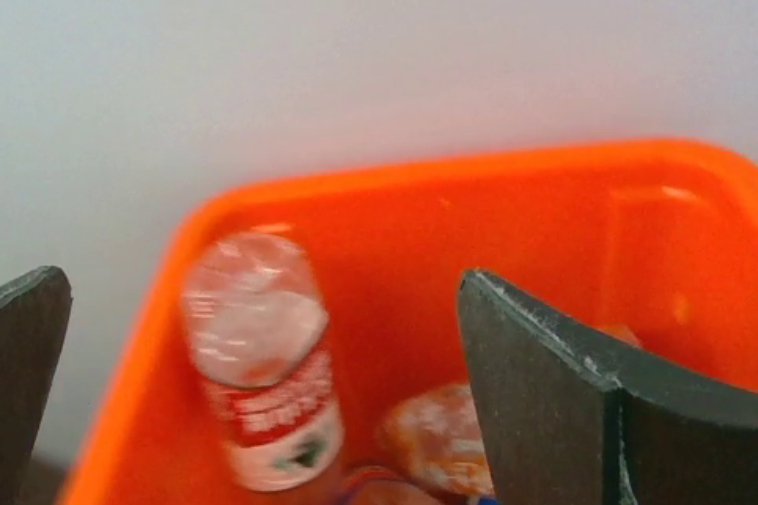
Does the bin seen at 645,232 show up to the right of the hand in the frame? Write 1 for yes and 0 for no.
1
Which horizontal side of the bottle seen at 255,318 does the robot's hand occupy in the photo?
right
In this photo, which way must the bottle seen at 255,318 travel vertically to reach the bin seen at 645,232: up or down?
up
